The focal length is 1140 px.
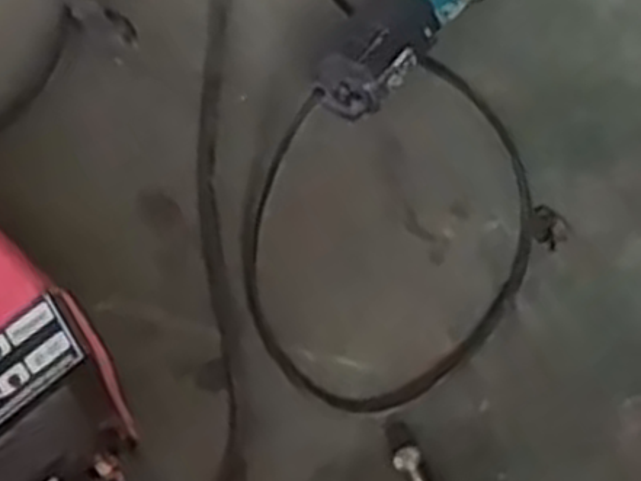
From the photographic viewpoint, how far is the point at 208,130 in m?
0.88

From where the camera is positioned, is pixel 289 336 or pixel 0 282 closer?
pixel 0 282

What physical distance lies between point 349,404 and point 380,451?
1.58 inches

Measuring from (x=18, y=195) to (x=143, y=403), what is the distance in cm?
18.1

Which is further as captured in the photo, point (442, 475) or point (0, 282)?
point (442, 475)

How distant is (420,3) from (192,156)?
208mm

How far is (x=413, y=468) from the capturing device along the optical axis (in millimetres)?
723

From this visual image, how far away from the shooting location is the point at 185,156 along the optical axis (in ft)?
2.85

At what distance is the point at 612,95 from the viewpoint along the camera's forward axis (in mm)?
889

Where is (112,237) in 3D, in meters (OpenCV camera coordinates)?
(-0.150, -0.002, 0.845)

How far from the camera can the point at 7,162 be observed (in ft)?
2.85

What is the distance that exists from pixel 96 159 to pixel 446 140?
0.26 metres

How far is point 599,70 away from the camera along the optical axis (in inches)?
35.55

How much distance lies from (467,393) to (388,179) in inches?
7.09

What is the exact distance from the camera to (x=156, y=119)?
0.88 m

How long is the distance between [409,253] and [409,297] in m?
0.04

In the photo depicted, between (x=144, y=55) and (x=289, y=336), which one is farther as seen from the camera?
(x=144, y=55)

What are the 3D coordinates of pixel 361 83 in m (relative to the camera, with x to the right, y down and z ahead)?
(0.031, -0.117, 0.850)

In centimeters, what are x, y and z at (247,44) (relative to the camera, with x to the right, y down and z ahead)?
(-5.8, -15.8, 92.2)

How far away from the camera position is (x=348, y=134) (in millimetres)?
868

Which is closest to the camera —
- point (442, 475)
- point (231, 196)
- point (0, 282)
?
point (0, 282)

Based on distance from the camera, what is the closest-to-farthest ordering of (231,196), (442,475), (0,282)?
1. (0,282)
2. (442,475)
3. (231,196)

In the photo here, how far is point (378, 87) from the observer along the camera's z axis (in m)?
0.85
